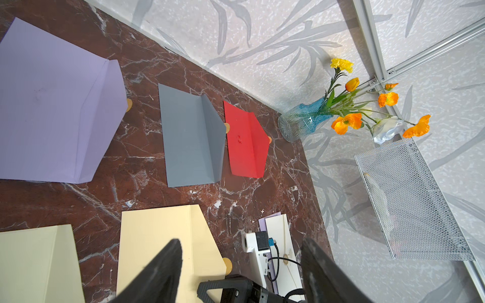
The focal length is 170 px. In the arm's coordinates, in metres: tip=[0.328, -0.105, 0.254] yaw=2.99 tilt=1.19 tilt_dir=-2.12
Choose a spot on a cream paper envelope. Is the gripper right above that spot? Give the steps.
Cream paper envelope: at (152, 226)
Going straight down, the gripper lands at: (124, 257)
Offset right in the picture ~ 0.026 m
Offset up in the picture ~ 0.041 m
Picture right, in the arm's axes = (cos(yaw), sin(yaw)) = (cos(2.99), sin(2.99)) = (-0.989, 0.151)
Picture up, in the arm's axes = (-sin(yaw), cos(yaw)) = (-0.151, -0.989)
Move = offset right * picture right + offset up * picture up = 0.026 * (-0.989, 0.151) + 0.041 * (-0.151, -0.989) = (-0.032, -0.037) m
Goal = tip + move = (0.328, -0.105) + (-0.032, -0.037) = (0.296, -0.142) m
Length of the move = sqrt((-0.032)**2 + (-0.037)**2) = 0.049 m
Lined up (within 0.02 m)? 0.049 >= 0.02, so no
